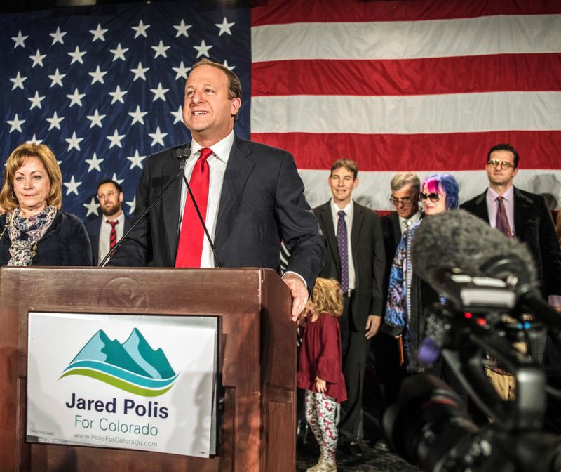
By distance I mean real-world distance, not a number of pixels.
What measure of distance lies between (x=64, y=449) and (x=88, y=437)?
8cm

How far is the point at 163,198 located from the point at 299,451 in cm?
249

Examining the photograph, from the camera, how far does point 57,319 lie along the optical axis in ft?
4.91

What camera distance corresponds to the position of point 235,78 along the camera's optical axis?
222 cm

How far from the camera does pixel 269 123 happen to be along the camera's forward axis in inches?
208

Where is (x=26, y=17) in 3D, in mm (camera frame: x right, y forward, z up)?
(-2409, 5805, 2063)

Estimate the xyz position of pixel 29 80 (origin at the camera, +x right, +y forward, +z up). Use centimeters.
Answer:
(-235, 575, 146)

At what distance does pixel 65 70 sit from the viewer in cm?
568

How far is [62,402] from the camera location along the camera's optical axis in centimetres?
148

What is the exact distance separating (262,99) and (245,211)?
344cm

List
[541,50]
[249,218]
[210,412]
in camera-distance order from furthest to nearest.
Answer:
[541,50] → [249,218] → [210,412]

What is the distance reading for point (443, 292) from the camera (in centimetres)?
82

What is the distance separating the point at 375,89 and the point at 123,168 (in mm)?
2317

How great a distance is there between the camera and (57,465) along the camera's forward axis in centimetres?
149

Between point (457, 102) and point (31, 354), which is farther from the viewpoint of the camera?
point (457, 102)

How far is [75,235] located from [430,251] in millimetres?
2216

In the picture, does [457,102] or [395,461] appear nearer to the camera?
[395,461]

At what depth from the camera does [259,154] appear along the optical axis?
7.04 feet

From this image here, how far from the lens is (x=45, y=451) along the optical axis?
1.49 metres

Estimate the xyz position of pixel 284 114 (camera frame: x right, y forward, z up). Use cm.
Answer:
(3, 525, 104)

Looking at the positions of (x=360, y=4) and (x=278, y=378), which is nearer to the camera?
(x=278, y=378)

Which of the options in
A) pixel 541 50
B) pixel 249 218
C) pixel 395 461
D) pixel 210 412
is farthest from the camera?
pixel 541 50

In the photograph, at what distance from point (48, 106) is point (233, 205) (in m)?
4.31
